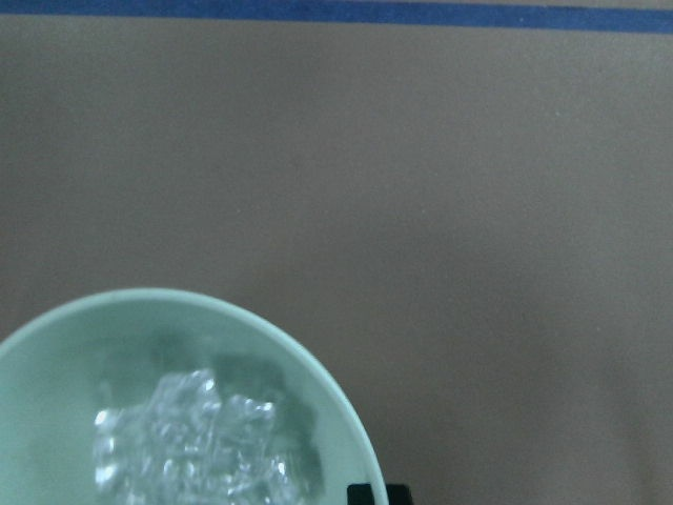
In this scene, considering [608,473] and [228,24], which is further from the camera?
[228,24]

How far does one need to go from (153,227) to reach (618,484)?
20.1 cm

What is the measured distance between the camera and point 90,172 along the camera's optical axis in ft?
0.684

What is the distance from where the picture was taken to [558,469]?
0.173 m

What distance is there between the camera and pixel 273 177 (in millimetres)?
198

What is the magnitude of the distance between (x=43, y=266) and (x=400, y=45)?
17.6cm

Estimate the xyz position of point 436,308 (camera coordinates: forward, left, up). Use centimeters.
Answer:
(18.4, -3.8, -2.2)

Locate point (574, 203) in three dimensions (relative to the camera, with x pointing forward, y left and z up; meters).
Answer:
(0.183, -0.089, 0.018)

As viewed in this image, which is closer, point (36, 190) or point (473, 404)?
point (473, 404)

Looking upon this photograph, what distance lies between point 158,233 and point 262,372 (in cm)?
7.2

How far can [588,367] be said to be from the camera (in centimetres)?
17.6

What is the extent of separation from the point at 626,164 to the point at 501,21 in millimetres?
74

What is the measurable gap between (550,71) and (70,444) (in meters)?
0.230

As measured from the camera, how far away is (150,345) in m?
0.180

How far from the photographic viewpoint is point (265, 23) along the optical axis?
207 mm

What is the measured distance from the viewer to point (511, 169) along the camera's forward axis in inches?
7.36

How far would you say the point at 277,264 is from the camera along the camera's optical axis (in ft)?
0.636

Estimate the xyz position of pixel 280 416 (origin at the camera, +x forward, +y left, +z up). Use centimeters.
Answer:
(18.4, 2.2, -6.2)

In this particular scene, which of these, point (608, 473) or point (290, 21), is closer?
point (608, 473)

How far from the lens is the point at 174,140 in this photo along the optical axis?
205 millimetres
